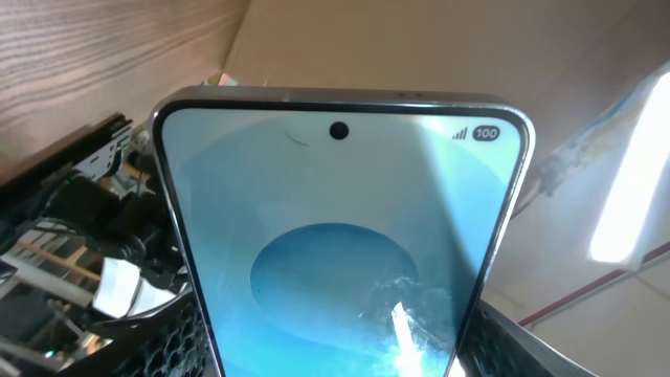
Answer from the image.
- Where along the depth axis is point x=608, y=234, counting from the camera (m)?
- 1.53 meters
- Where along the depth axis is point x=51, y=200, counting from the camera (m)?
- 0.40 meters
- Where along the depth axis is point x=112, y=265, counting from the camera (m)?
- 0.46 meters
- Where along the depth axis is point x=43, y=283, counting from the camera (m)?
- 1.26 meters
